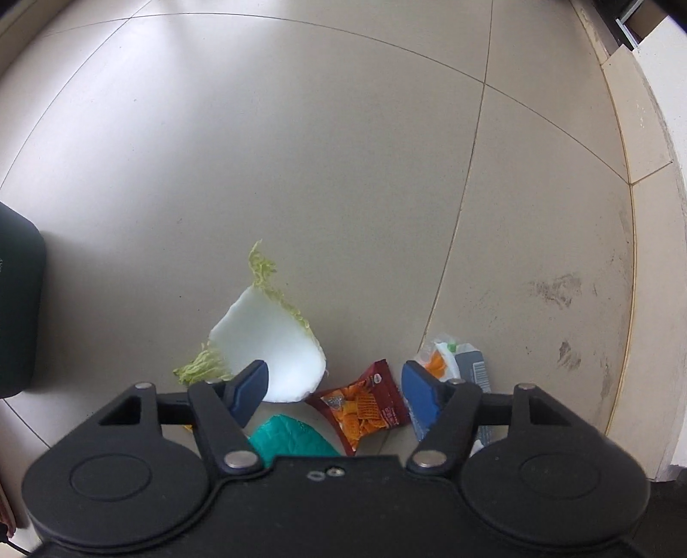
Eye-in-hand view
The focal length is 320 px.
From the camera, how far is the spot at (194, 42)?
It's about 29.8 cm away.
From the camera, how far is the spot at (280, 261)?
It's about 26.2 cm away.
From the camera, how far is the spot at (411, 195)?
It's about 28.2 cm away.
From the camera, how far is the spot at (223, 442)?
It's about 6.0 cm away.
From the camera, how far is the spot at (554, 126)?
It's about 32.3 cm away.
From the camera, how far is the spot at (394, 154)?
It's about 28.7 cm away.
